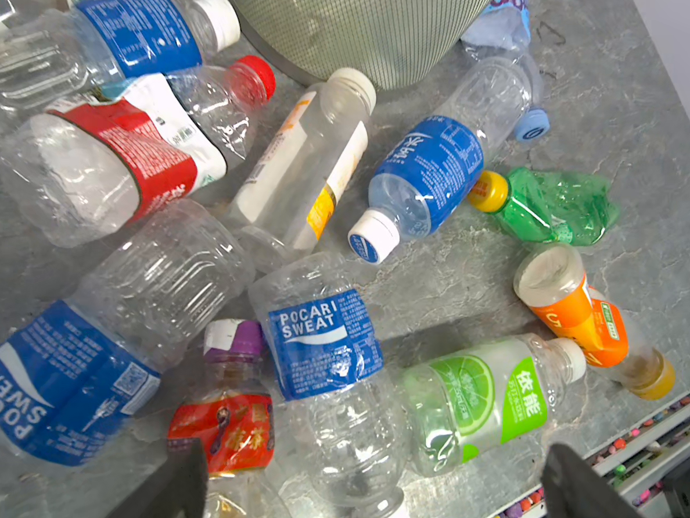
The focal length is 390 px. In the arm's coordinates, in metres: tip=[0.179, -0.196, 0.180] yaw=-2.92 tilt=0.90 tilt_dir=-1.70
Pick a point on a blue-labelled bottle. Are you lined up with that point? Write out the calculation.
Blue-labelled bottle: pixel (425, 177)
Going straight down, the gripper lands at: (266, 439)
Offset right in the image ≈ 0.091 m
Offset up in the image ≈ 0.151 m
Image right, in the arm's axes = (cos(yaw), sin(yaw)) = (cos(-2.92), sin(-2.92)) = (-0.976, -0.220)
Image up, in the arm's axes = (-sin(yaw), cos(yaw)) = (0.220, -0.976)
Move = offset right × image right + offset up × image up = 0.091 × (-0.976, -0.220) + 0.151 × (0.220, -0.976) = (-0.056, -0.167) m
New position = tip + move = (0.179, -0.196) + (-0.056, -0.167) = (0.123, -0.363) m
Length of the move = √((-0.056)² + (-0.167)²) = 0.176 m
Lined up (within 0.02 m)? 0.176 ≥ 0.02, so no
